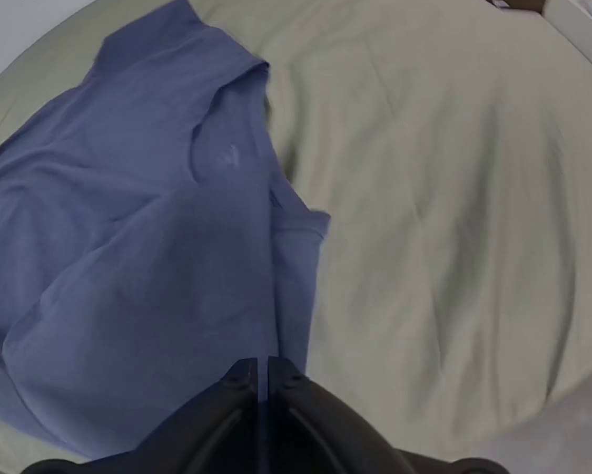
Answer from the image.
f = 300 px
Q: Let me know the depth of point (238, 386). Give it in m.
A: 0.084 m
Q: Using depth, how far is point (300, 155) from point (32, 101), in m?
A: 0.569 m
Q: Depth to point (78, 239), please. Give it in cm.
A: 22.6 cm
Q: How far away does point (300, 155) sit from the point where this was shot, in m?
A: 0.233 m
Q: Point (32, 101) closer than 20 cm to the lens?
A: no
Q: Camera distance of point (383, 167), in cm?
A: 22.2 cm
